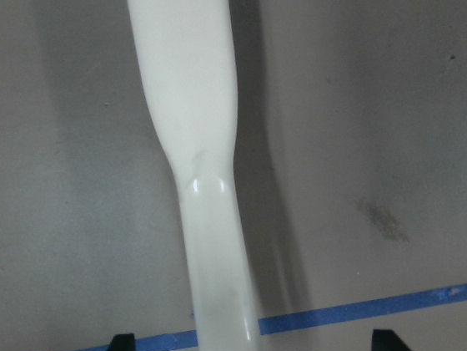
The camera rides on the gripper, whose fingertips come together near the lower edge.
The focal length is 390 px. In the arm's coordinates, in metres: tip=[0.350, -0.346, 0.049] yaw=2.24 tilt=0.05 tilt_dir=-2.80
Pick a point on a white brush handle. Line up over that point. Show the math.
White brush handle: pixel (183, 41)
Where the gripper would land: (250, 340)
Error right in the image ≈ -0.023 m
Error up in the image ≈ 0.119 m
Image right, in the arm's axes = (cos(yaw), sin(yaw)) = (cos(2.24), sin(2.24)) = (-0.620, 0.784)
Image up, in the arm's axes = (-sin(yaw), cos(yaw)) = (-0.784, -0.620)
Move = error right * image right + error up * image up = -0.023 * (-0.620, 0.784) + 0.119 * (-0.784, -0.620) = (-0.079, -0.092) m
New position = tip + move = (0.350, -0.346) + (-0.079, -0.092) = (0.271, -0.438) m
Distance to move = sqrt((-0.079)^2 + (-0.092)^2) = 0.121 m
Already lined up (within 0.02 m)? 0.121 >= 0.02, so no
